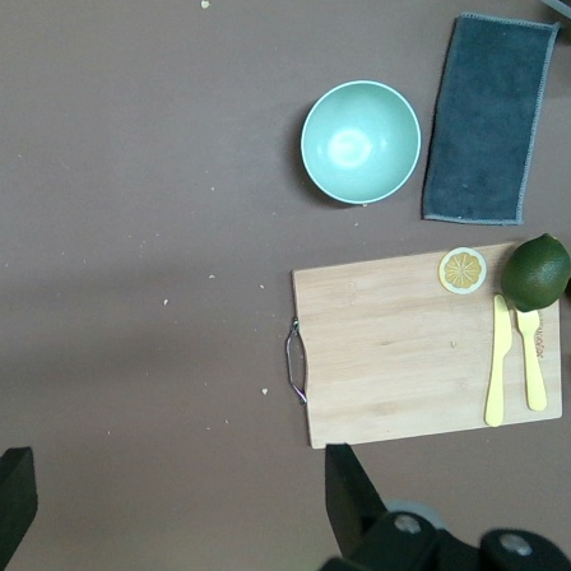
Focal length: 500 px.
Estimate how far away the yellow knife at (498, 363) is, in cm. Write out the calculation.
Actual size ≈ 16.4 cm
Endpoints: (494, 426), (504, 300)
Size in pixels = √((504 - 494)² + (426 - 300)²) = 126 px
Depth = focal length · actual size / size in pixels = 500 · 16.4 / 126 = 65.1 cm
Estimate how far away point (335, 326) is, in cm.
61.2
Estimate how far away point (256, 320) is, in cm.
62.1
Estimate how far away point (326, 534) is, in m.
0.663
